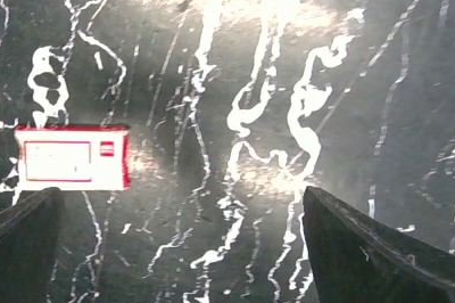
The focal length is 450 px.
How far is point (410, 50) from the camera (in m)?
0.290
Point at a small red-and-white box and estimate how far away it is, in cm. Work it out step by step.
Location: (69, 156)
Edges: (20, 159), (127, 157)
Size in pixels = √((127 - 20)² + (159 - 157)²) = 107 px
Physical size ≈ 6.8 cm
Depth = focal length × physical size / size in pixels = 450 × 6.8 / 107 = 28.6 cm
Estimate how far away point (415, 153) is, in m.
0.305
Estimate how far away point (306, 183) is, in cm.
30.6
